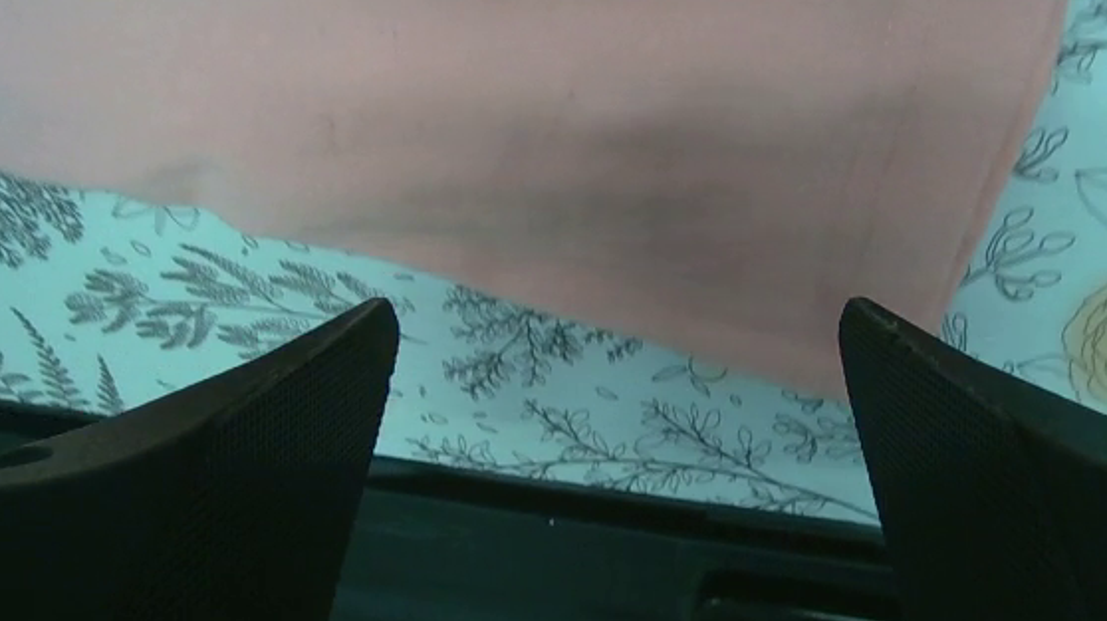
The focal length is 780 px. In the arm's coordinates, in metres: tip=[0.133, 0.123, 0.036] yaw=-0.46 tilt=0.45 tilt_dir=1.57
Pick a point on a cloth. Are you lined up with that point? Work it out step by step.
Cloth: at (647, 34)
Spot straight below the gripper: (645, 244)
Gap right in the picture: about 0.000 m
Gap up in the picture: about 0.048 m
Picture right, in the arm's axes = (cos(yaw), sin(yaw)) = (cos(-0.46), sin(-0.46)) = (0.896, -0.444)
Picture up, in the arm's axes = (-sin(yaw), cos(yaw)) = (0.444, 0.896)
Move = gap right * picture right + gap up * picture up = 0.000 * (0.896, -0.444) + 0.048 * (0.444, 0.896) = (0.021, 0.043) m
Goal = tip + move = (0.133, 0.123) + (0.021, 0.043) = (0.154, 0.166) m
Length of the move = sqrt(0.021^2 + 0.043^2) = 0.048 m
Lined up (within 0.02 m)? 0.048 >= 0.02, so no
